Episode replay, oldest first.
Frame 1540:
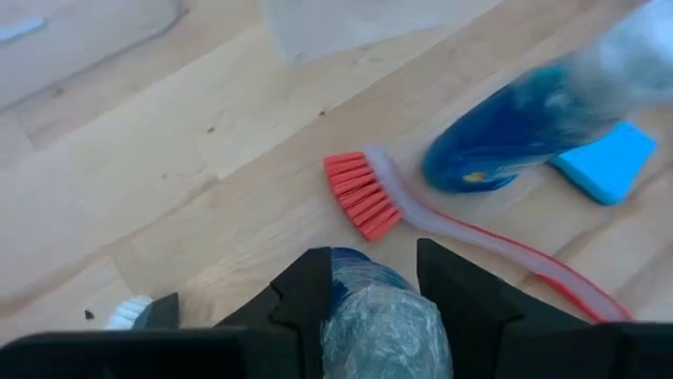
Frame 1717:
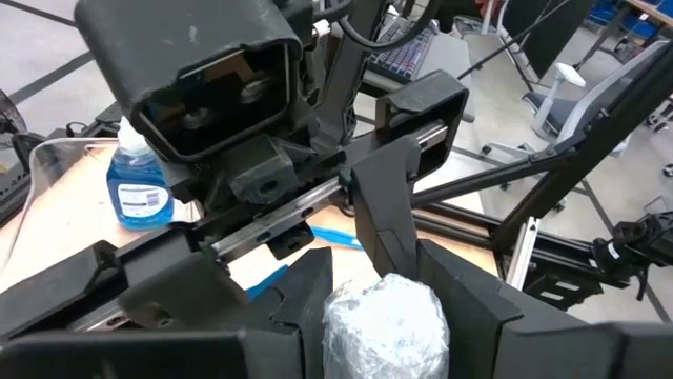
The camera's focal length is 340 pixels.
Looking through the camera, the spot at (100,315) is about 117 millimeters away.
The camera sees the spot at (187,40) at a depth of 86 millimeters.
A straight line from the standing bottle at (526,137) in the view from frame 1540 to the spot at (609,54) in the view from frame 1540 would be 45 millimeters long.
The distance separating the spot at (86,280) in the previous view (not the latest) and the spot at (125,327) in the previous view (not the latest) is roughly 64 millimeters.
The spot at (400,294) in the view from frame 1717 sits 78 millimeters from the camera.
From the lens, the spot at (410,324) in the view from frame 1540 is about 76 millimeters away.
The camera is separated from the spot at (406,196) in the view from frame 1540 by 239 millimeters.
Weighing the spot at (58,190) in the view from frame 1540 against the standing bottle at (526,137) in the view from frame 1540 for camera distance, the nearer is the standing bottle at (526,137) in the view from frame 1540.
